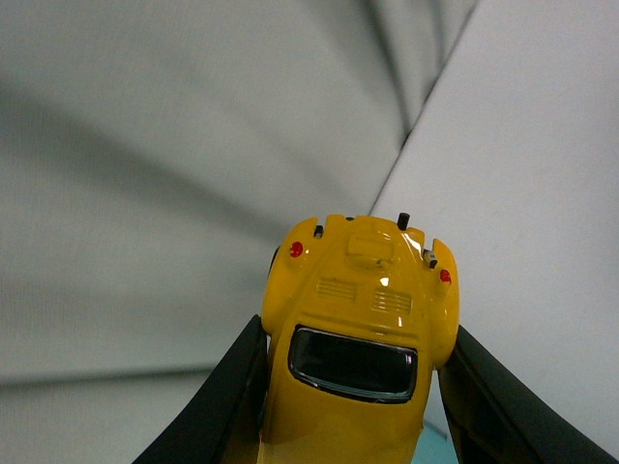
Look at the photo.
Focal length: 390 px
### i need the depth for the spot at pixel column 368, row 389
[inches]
2.9 inches

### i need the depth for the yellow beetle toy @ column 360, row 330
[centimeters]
7.8 centimeters

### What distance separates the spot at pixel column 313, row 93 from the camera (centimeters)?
24.0 centimeters

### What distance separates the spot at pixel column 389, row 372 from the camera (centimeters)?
7.5 centimeters

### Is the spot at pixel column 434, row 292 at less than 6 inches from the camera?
Yes

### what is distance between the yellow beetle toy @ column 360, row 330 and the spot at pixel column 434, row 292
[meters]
0.018 meters

